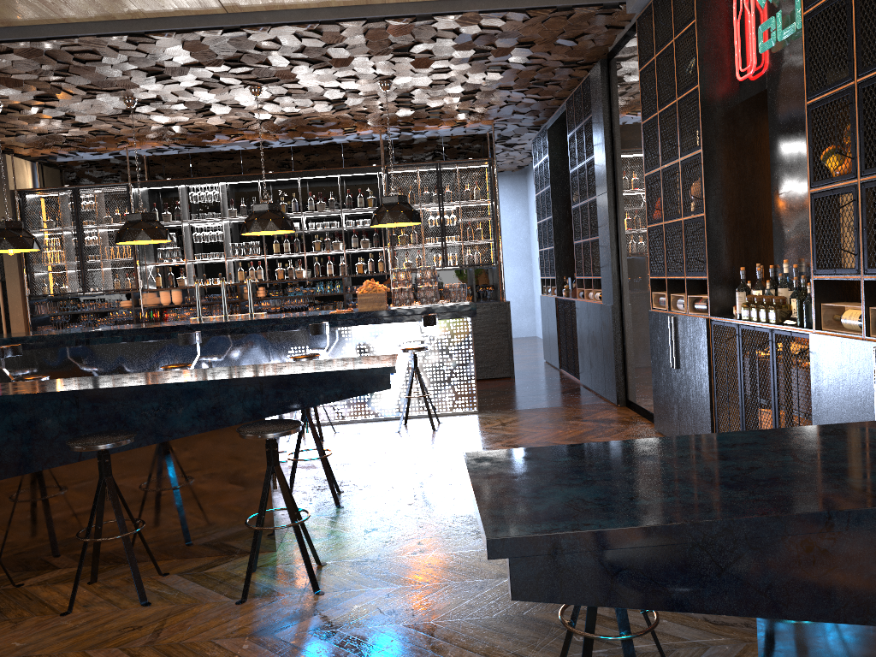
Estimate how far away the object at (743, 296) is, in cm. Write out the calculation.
Opposite edges: (745, 267), (736, 316)
Real span ≈ 31.4 cm
Span in pixels = √((745 - 736)² + (316 - 267)²) = 50 px
Focal length ≈ 760 px
Depth = focal length × real span / span in pixels = 760 × 31.4 / 50 = 477.3 cm
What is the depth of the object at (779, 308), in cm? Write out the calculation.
Opposite edges: (779, 295), (779, 324)
Real span ≈ 16.5 cm
Span in pixels = 324 - 295 = 29 px
Depth = focal length × real span / span in pixels = 760 × 16.5 / 29 = 432.4 cm
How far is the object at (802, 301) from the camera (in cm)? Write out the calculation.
Opposite edges: (802, 275), (802, 327)
Real span ≈ 28.1 cm
Span in pixels = 327 - 275 = 52 px
Depth = focal length × real span / span in pixels = 760 × 28.1 / 52 = 410.7 cm
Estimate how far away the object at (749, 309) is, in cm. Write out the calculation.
Opposite edges: (748, 295), (749, 320)
Real span ≈ 15.4 cm
Span in pixels = √((749 - 748)² + (320 - 295)²) = 25 px
Depth = focal length × real span / span in pixels = 760 × 15.4 / 25 = 468.2 cm
